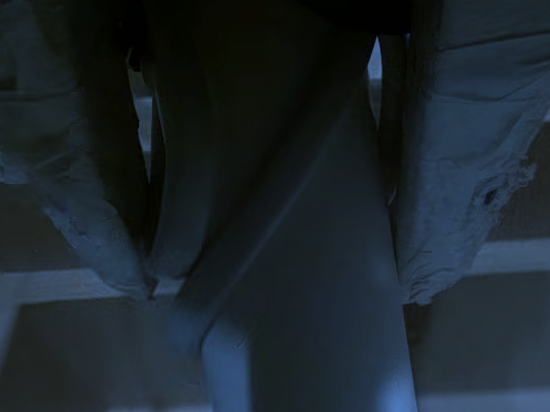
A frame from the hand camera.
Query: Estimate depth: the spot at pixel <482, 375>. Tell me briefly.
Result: Looks like 37.6 cm.
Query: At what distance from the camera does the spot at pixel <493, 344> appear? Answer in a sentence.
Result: It's 35.3 cm away.
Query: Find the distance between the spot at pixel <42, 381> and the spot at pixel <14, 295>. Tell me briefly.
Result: Estimated: 4.7 cm.
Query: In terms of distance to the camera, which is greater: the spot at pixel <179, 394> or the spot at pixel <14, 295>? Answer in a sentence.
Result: That's the spot at pixel <179, 394>.
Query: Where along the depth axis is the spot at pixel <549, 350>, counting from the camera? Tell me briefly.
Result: Looks like 35.3 cm.
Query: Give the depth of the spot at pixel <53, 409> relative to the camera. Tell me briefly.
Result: Depth: 35.2 cm.
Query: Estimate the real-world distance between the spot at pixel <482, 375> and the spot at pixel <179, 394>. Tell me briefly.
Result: Estimated: 18.3 cm.
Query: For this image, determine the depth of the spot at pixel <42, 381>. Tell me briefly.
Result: 34.5 cm, roughly.
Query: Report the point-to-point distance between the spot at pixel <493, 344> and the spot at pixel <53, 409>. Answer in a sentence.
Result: It's about 23.9 cm.
